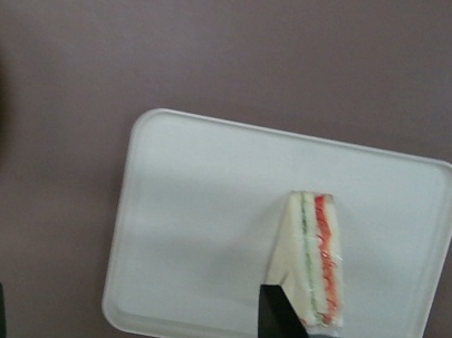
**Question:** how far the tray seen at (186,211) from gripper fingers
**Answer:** Around 33.3 centimeters to the tray seen at (186,211).

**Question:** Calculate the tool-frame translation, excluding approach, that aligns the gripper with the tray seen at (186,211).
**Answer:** It's 3.7 centimeters to the right and 7.1 centimeters down in the gripper's frame.

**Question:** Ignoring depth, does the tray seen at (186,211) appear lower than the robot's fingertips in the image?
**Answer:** No.

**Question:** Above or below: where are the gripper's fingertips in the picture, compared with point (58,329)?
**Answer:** In the picture, the gripper's fingertips are above point (58,329).

